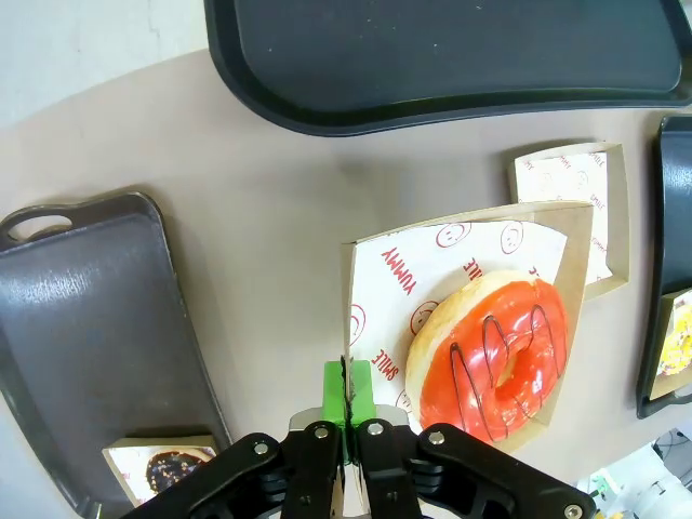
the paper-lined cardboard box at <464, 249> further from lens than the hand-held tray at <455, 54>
no
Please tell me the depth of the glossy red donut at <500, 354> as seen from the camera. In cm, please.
15.7cm
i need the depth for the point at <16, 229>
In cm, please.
28.6cm
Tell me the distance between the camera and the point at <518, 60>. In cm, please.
29.5cm
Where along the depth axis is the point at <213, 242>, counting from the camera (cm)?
31.5cm
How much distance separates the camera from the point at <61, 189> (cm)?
29.0cm
